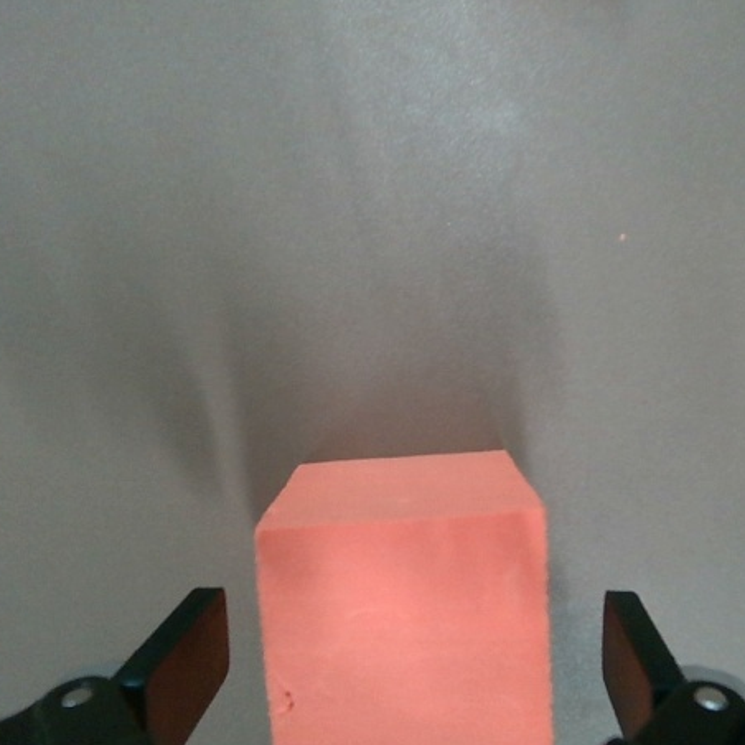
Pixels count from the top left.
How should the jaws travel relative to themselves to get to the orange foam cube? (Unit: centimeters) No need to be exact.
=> left: 0 cm, then up: 2 cm, then back: 3 cm
